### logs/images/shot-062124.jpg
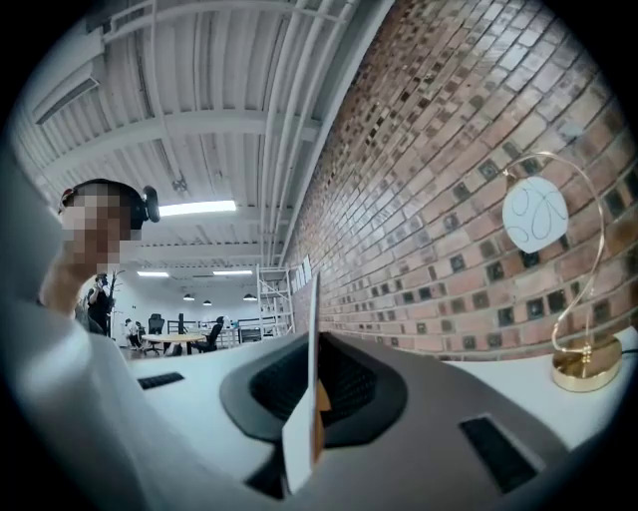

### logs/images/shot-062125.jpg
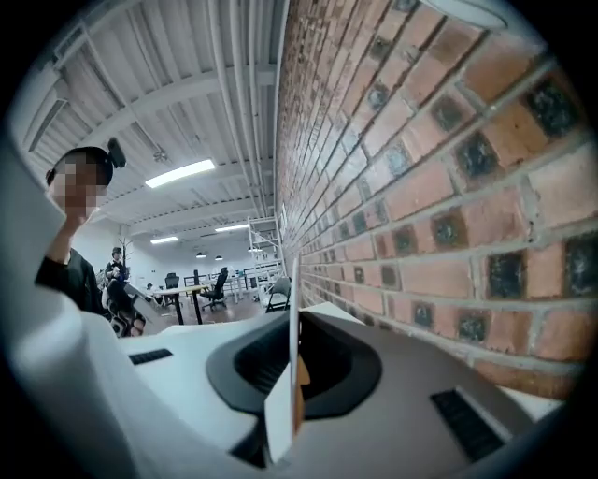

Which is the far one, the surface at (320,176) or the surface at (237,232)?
the surface at (237,232)
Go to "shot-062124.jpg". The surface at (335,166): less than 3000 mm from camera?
yes
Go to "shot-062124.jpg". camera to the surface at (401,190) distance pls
about 532 mm
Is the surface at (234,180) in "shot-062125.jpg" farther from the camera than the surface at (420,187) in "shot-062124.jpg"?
yes
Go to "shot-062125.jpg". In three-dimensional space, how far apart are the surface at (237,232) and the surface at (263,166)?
about 2824 mm
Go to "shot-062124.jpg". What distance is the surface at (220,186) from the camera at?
about 2023 mm
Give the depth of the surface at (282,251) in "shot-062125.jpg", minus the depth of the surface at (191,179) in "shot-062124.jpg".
1074 mm
